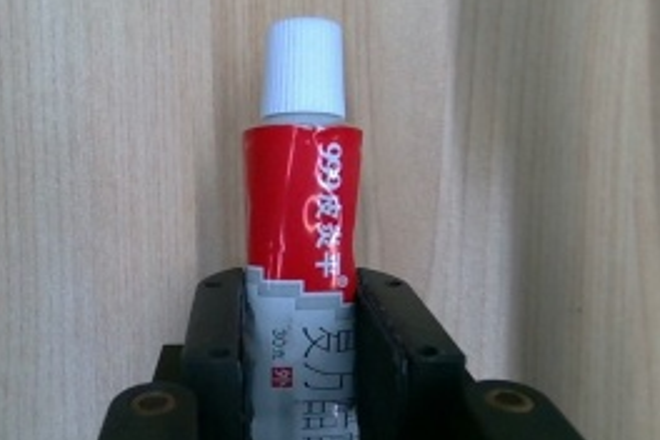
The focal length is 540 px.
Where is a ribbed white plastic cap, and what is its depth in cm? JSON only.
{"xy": [303, 41], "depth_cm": 8.4}
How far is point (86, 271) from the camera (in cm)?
11.3
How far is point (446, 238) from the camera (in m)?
0.114
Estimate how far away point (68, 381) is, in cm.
11.4
